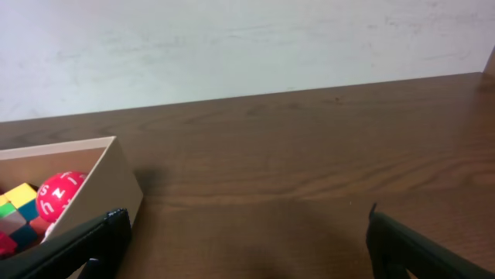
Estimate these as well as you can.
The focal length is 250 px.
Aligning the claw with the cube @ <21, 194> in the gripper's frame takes 28cm to the left and 12cm down.
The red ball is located 28cm from the end effector's fingertips.
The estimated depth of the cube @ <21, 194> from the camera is 31cm.
